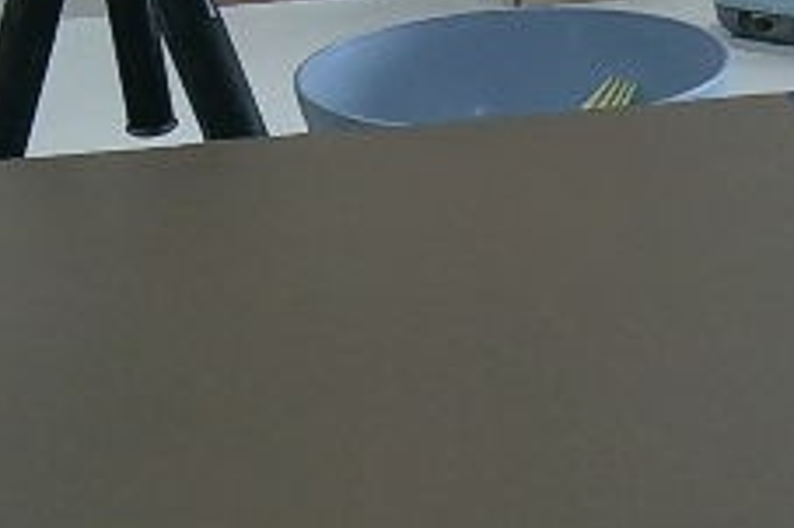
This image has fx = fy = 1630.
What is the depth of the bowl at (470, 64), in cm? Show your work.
Real size ≈ 19.8 cm
Edge pixels: (295, 85), (723, 40)
Apparent size = √((723 − 295)² + (85 − 40)²) = 430 px
Depth = focal length × real size / apparent size = 1630 × 19.8 / 430 = 75.1 cm
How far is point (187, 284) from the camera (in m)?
0.515
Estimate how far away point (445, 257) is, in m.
0.520
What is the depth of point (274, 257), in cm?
53.1
